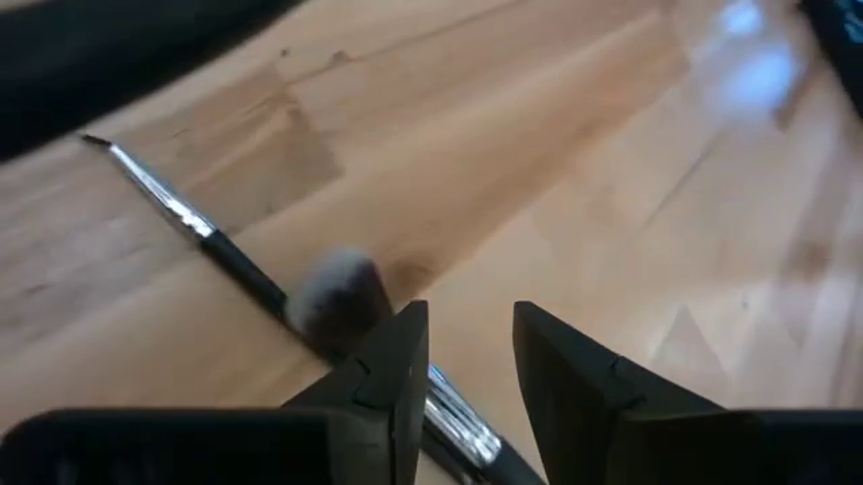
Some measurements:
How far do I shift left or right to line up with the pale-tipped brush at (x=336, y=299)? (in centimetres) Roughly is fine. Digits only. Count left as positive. +4
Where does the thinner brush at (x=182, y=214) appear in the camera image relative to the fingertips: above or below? above
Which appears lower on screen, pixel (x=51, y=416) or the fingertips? pixel (x=51, y=416)
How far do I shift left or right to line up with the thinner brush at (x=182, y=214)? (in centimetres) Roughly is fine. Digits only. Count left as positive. +7
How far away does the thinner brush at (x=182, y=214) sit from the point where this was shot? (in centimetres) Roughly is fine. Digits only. 11
